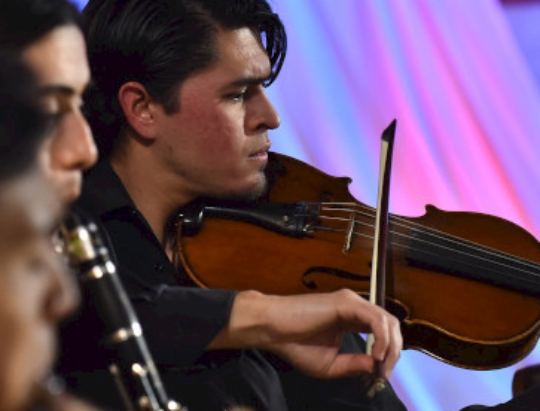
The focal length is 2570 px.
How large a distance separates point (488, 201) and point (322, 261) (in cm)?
321

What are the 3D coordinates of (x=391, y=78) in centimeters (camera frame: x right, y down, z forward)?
(33, -34, 694)

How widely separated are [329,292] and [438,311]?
0.29 meters

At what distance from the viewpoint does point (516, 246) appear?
4034 millimetres

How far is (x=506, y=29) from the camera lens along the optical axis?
723 cm

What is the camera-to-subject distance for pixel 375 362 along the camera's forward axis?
3197 mm

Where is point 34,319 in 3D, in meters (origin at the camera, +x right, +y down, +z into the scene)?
(-0.17, 0.08, 1.85)

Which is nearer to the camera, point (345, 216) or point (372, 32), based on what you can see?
point (345, 216)

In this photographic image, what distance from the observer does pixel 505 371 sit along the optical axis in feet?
22.7

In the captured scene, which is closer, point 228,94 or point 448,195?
point 228,94

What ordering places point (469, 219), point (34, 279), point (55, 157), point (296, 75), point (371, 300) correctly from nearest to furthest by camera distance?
1. point (34, 279)
2. point (55, 157)
3. point (371, 300)
4. point (469, 219)
5. point (296, 75)

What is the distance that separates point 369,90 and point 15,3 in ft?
13.4

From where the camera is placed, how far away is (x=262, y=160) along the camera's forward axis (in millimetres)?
3989

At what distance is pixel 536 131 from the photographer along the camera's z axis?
719cm

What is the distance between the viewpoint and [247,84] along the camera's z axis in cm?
401

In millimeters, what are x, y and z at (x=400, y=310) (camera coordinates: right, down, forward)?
(195, 157, 3838)

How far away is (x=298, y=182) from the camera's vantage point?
13.5ft

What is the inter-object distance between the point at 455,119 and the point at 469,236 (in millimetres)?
3016

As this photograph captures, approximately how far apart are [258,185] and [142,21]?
0.31m

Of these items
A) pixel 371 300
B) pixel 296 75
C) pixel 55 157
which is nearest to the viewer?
pixel 55 157

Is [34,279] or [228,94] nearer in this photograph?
[34,279]

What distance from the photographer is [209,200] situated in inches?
155

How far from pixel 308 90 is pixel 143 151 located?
281 centimetres
